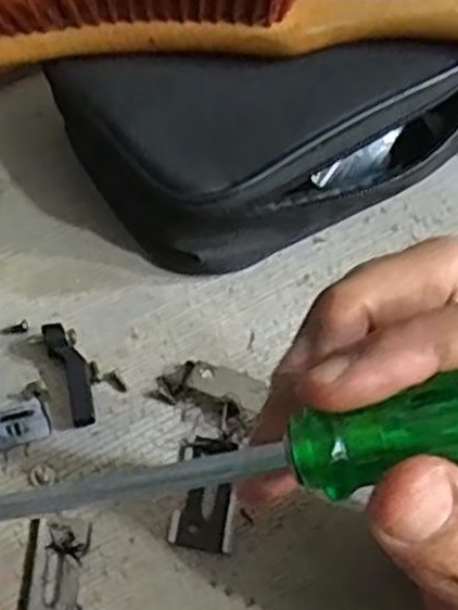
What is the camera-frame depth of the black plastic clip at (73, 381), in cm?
30.3
